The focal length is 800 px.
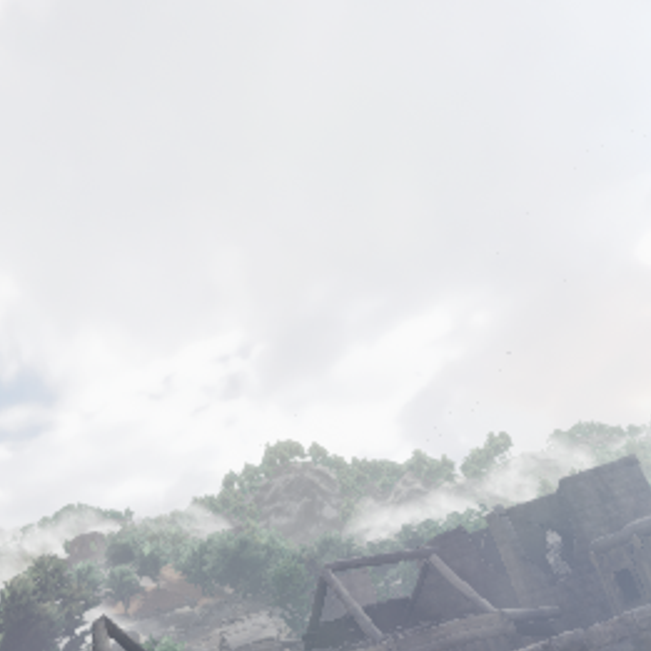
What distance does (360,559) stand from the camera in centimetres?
3500

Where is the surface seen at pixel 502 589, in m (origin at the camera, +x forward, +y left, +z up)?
(49.49, -10.23, -15.33)

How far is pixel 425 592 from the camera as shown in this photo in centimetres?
3652

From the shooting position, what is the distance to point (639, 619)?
18967 mm

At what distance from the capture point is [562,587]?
37322 mm

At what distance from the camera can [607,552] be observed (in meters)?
27.9

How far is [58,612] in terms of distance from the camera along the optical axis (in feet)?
217

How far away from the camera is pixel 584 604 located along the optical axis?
36.7 meters

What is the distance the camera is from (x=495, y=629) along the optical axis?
1211 inches

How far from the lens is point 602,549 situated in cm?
2796
